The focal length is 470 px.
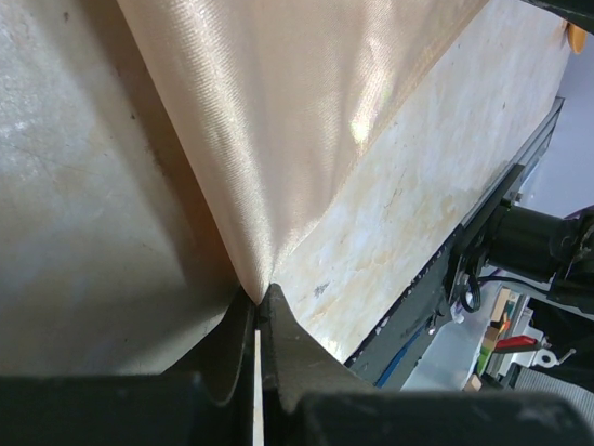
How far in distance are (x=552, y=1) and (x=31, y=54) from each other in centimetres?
26.3

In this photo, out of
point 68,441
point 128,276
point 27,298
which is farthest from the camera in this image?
point 128,276

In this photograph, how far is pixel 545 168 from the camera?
733 mm

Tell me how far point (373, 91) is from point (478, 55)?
0.141m

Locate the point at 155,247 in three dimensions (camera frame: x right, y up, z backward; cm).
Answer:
(-3.4, -0.6, -10.9)

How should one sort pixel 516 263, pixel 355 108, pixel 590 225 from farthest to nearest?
pixel 516 263, pixel 590 225, pixel 355 108

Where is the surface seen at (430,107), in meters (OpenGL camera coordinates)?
(0.065, 0.057, -0.239)

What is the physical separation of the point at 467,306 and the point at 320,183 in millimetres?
353

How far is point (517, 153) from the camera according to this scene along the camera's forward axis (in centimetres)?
52.1

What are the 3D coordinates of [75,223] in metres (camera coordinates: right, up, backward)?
(-0.044, 0.000, -0.088)

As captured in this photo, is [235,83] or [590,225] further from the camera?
[590,225]

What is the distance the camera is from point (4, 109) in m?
0.071

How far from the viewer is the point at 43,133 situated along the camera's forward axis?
0.077 m

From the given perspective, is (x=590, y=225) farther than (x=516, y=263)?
No

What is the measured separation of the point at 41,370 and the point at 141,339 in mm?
27

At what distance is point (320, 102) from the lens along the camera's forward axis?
146 mm

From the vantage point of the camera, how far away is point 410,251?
0.301 meters

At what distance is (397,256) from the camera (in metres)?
0.280

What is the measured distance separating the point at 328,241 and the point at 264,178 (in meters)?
0.072

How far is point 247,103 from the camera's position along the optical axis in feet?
0.367

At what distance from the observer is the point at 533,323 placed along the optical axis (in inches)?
46.59

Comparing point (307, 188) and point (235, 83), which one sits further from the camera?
point (307, 188)

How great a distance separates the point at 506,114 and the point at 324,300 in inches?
10.88
